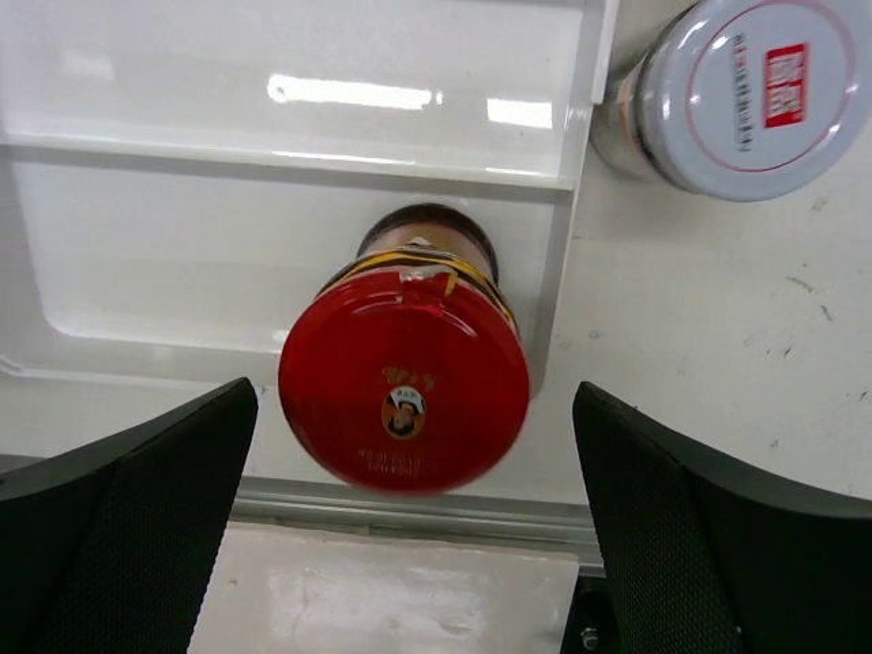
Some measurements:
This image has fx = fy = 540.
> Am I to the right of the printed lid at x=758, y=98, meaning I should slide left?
no
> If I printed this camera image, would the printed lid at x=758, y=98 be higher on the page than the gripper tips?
yes
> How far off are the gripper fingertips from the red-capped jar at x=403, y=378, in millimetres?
18mm
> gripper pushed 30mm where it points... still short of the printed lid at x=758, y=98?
yes
